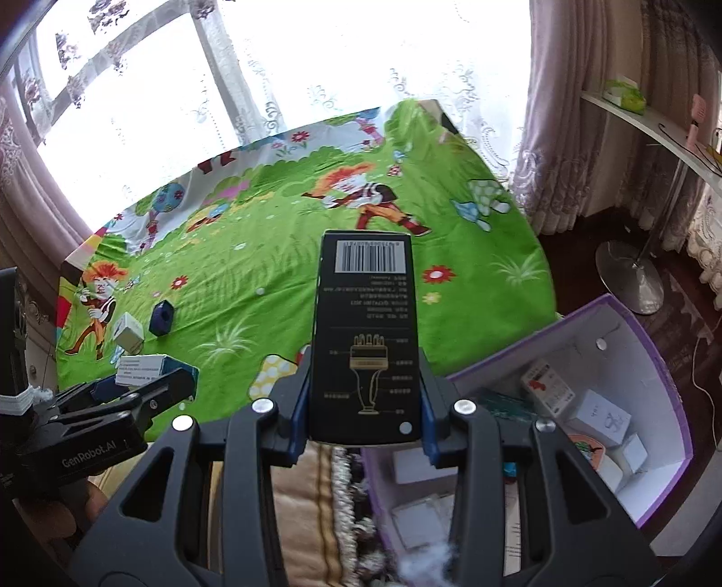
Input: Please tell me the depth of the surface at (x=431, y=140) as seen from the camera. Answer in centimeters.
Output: 38.4 centimeters
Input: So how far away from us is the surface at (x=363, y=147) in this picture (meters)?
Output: 0.547 meters
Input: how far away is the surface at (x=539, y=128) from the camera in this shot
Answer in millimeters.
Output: 651 millimeters
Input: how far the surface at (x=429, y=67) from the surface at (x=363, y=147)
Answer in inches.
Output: 14.4 inches
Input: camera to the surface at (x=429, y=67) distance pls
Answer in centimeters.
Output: 59.5 centimeters
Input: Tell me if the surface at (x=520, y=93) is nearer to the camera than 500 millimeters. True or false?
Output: false
